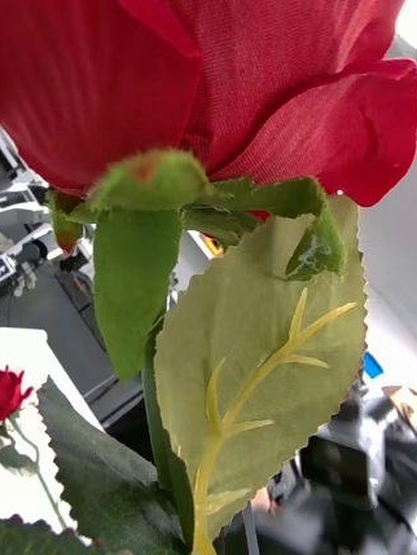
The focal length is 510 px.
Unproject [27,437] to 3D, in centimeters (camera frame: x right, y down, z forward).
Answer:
(-27.7, 24.6, 78.4)

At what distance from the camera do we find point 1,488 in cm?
65.0

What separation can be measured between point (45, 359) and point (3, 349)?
0.117 m

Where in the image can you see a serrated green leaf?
(258, 374)

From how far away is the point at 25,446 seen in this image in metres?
0.772

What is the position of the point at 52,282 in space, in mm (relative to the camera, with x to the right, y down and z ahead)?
(-1545, 48, 4992)

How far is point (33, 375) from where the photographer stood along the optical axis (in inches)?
31.47

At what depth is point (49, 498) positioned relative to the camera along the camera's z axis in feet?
2.360

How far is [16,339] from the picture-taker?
2.303 feet

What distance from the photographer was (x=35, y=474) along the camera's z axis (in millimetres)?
739

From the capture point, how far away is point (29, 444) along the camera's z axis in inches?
30.70

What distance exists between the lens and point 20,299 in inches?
156.29
